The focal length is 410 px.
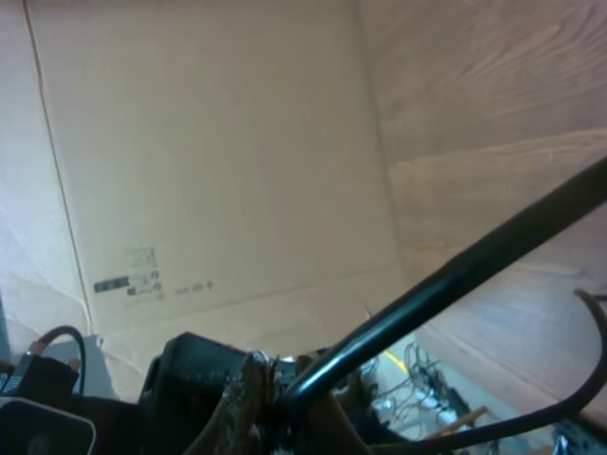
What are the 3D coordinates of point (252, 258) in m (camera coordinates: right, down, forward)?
(-0.108, 0.065, 0.862)

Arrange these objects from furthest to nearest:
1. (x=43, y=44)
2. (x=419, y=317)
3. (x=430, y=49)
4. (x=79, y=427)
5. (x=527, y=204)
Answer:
(x=43, y=44) > (x=430, y=49) > (x=527, y=204) > (x=79, y=427) > (x=419, y=317)

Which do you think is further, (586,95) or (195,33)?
(195,33)

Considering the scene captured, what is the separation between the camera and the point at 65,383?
0.156m

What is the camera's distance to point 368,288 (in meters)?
0.931

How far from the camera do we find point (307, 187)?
34.87 inches

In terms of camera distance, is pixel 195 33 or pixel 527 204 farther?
pixel 195 33

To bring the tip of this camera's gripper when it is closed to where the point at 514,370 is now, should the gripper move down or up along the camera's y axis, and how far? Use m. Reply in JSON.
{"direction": "down", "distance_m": 0.191}

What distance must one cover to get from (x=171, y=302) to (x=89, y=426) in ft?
2.280

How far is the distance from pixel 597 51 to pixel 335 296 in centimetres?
63.4

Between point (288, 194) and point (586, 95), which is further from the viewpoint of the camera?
point (288, 194)

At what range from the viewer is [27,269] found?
0.751 metres

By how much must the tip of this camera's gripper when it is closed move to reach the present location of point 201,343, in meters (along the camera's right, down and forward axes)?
(-0.042, 0.017, 0.087)

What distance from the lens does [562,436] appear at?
1.798 ft

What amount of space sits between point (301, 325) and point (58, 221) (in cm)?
53.0

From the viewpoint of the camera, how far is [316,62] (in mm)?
879

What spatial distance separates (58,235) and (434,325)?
0.771m

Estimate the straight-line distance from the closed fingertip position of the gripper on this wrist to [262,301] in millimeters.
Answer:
790

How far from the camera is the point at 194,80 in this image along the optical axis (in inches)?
32.23

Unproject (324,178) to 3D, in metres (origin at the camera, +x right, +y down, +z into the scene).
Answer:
(0.045, -0.106, 0.894)

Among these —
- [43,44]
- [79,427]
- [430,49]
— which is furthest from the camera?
[43,44]

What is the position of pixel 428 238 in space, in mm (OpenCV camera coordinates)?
(244, 21, 814)

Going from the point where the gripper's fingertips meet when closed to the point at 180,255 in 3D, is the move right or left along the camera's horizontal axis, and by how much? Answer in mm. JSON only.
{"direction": "left", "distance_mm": 246}

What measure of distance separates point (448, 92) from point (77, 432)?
0.668 metres

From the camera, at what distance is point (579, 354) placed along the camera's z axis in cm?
52.5

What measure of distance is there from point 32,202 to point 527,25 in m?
0.844

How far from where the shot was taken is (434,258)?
80.9 centimetres
